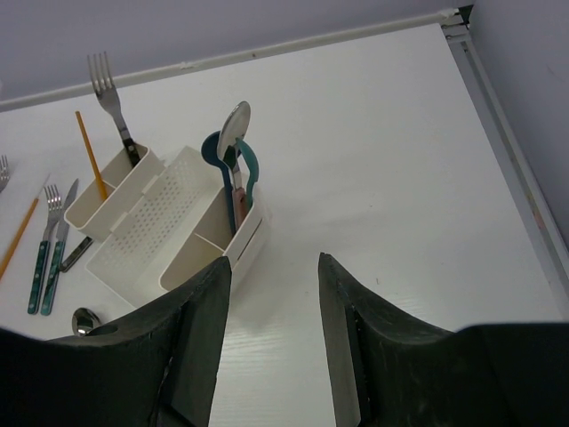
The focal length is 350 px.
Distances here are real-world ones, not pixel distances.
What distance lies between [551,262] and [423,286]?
6.34 inches

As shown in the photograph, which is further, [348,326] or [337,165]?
[337,165]

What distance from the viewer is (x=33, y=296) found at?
1.688 feet

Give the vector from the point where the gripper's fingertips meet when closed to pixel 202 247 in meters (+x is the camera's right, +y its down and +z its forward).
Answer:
(-0.083, 0.014, 0.222)

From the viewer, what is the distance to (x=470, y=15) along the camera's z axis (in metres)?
0.65

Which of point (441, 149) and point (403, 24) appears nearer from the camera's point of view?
point (441, 149)

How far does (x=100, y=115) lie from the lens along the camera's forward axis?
0.68 meters

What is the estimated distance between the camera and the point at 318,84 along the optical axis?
61.3cm

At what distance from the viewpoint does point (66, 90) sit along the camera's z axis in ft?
2.42

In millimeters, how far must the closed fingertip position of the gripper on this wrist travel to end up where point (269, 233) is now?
353

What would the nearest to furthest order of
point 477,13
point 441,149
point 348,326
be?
point 348,326, point 441,149, point 477,13

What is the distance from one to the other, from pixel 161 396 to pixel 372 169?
0.49 metres

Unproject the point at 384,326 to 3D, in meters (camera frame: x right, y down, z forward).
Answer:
(0.021, 0.023, 0.074)

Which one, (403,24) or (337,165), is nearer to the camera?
(337,165)

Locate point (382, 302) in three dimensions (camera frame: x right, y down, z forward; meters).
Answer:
(0.025, 0.023, 0.091)

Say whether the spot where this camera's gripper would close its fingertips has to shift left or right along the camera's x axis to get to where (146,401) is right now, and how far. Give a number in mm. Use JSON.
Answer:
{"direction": "left", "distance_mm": 19}

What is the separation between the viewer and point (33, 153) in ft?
2.17

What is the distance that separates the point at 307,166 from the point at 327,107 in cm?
12.1

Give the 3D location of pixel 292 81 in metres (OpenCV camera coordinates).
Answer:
(0.012, -0.241, 0.627)

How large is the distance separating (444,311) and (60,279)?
543mm

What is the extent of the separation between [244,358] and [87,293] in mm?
260

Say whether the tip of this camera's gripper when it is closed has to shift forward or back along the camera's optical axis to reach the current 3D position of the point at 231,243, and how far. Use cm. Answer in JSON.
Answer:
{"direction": "forward", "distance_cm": 19.7}

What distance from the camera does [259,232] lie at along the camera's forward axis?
1.326 feet

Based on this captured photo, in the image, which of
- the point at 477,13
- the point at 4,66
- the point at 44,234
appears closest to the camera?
the point at 44,234

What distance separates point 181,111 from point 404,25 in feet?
1.46

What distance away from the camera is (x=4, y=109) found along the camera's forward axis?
2.496ft

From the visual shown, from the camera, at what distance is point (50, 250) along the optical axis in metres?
0.55
